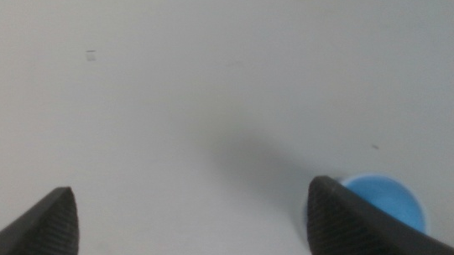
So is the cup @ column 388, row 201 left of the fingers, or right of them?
right
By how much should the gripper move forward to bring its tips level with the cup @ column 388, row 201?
202 mm
